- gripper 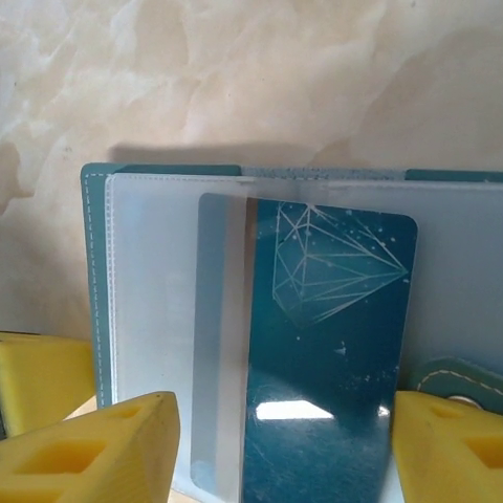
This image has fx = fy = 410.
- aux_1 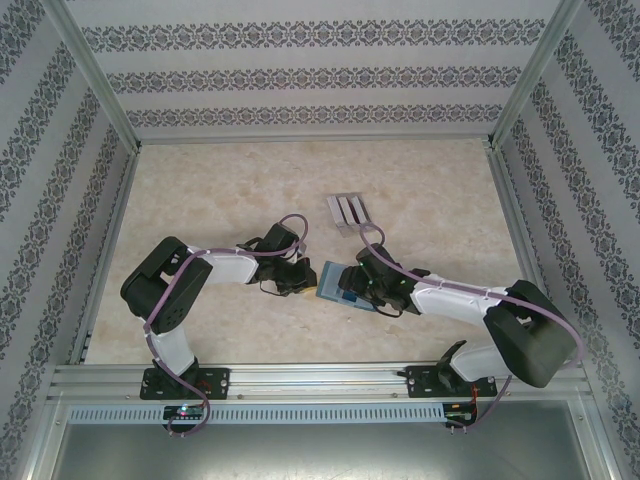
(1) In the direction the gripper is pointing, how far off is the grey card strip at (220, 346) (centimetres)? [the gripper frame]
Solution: 2.1 centimetres
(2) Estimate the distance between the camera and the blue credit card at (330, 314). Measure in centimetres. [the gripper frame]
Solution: 9.1 centimetres
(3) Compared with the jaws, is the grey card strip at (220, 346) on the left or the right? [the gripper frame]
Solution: left
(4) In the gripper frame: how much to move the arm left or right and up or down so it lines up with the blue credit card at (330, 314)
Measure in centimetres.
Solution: 1.0 centimetres right; 2.1 centimetres up
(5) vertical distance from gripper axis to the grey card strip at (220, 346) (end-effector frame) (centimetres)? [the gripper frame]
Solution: 0.2 centimetres up
